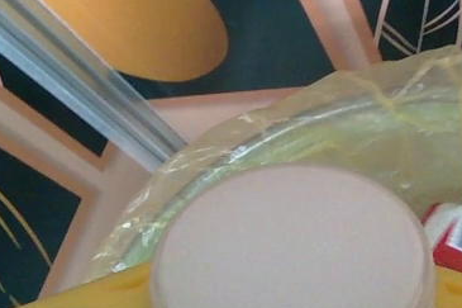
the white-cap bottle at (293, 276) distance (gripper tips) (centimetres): 3.0
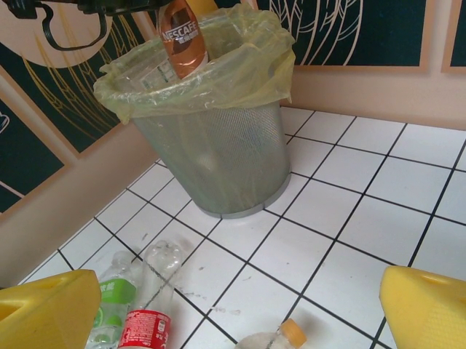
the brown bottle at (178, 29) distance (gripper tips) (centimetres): 33.9
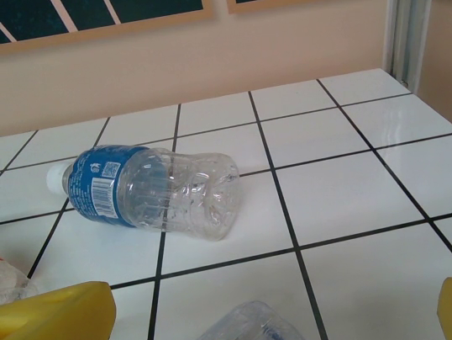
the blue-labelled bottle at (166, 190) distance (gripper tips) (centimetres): 17.6
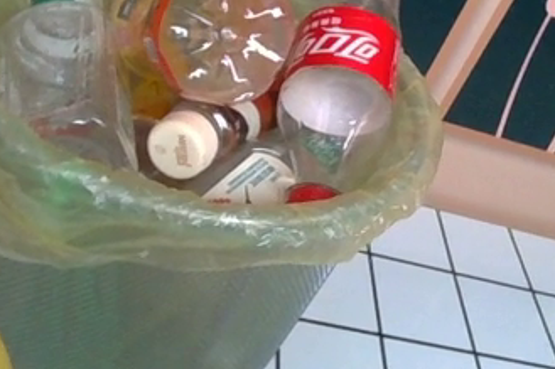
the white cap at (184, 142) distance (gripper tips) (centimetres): 24.4
